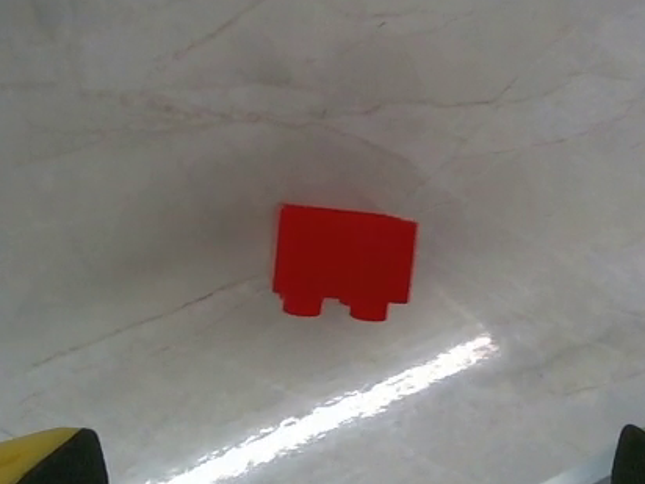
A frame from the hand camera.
The table located at (567, 39) is how far from the camera?
That's 172 mm.

Tell me the distance from the camera to the red lego located at (345, 259).
139 mm.

i need the depth for the spot at pixel (368, 467)
It's about 176 mm away.

How far does the camera sit from the spot at pixel (594, 303)?
Roughly 181 mm.

the depth at the spot at pixel (415, 367)?
The spot at pixel (415, 367) sits about 175 mm away.

